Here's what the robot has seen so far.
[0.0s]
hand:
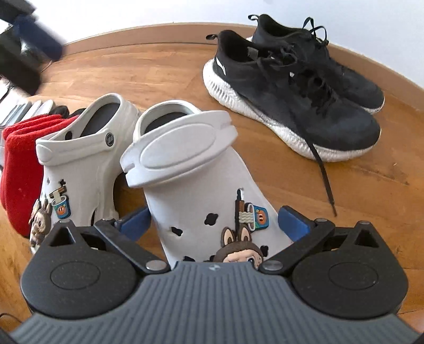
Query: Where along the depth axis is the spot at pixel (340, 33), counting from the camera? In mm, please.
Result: It's roughly 266 millimetres from the lens.
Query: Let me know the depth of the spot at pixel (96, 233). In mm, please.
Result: Its depth is about 79 millimetres.
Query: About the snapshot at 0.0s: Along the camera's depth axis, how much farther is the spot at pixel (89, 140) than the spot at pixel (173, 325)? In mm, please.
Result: 119 millimetres behind.
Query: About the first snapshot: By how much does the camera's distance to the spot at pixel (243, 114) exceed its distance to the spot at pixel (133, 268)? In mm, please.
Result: 198 millimetres behind.
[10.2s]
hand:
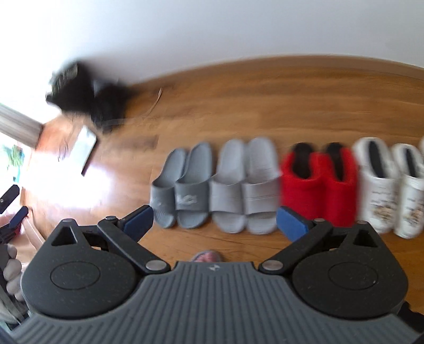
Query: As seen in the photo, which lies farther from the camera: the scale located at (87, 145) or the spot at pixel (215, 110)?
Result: I think the scale located at (87, 145).
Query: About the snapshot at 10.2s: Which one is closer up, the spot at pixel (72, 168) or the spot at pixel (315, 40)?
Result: That would be the spot at pixel (315, 40).
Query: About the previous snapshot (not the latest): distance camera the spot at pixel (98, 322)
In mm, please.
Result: 33 millimetres.
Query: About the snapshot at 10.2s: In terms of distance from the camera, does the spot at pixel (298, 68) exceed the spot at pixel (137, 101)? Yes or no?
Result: no
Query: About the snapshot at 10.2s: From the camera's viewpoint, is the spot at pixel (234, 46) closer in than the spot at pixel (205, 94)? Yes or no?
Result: yes
